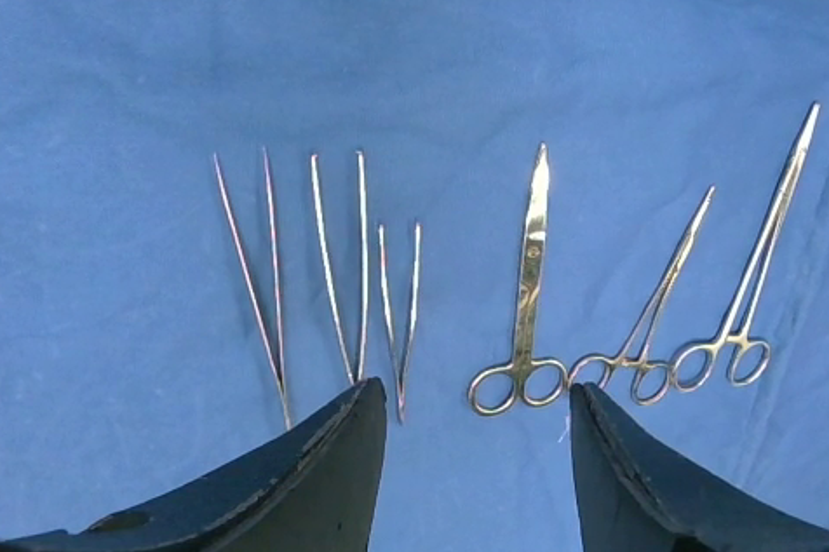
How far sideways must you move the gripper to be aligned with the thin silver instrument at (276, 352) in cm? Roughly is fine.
9 to the left

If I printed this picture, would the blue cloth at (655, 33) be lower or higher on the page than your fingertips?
higher

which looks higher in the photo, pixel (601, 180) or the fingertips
pixel (601, 180)

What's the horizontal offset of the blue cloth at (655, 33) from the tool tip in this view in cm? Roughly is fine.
6 to the right

